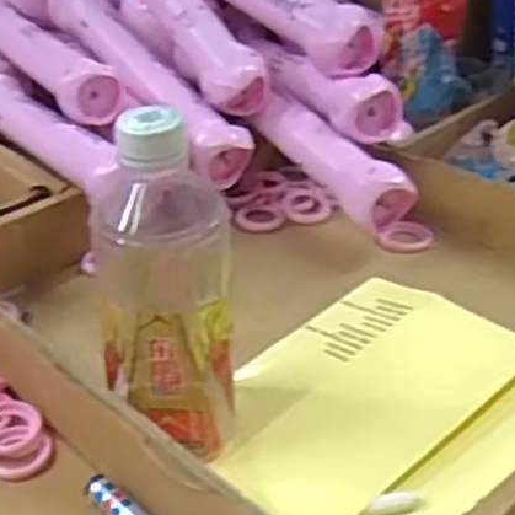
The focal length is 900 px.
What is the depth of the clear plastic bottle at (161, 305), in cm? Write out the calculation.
Endpoints: (161, 105), (165, 434)
Actual span ≈ 16.2 cm
Apparent span = √((165 − 161)² + (434 − 105)²) = 329 px
Depth = focal length × actual span ÷ apparent span = 900 × 16.2 ÷ 329 = 44.3 cm
